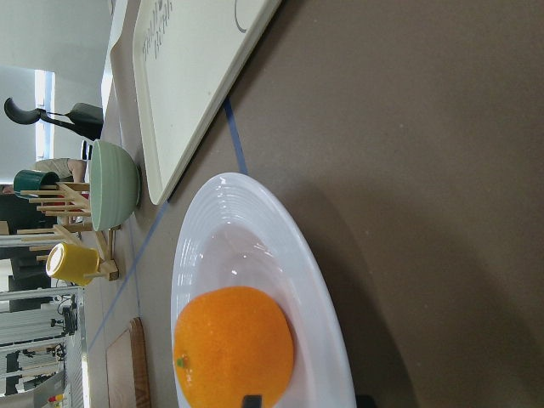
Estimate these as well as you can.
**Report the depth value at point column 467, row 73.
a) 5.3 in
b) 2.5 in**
a

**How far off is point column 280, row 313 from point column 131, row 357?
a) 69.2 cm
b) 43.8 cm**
b

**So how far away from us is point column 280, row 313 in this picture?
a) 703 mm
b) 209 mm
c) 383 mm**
b

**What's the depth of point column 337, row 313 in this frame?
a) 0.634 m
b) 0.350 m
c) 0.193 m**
c

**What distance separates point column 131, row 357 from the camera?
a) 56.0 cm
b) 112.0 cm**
a

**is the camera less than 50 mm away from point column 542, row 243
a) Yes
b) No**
b

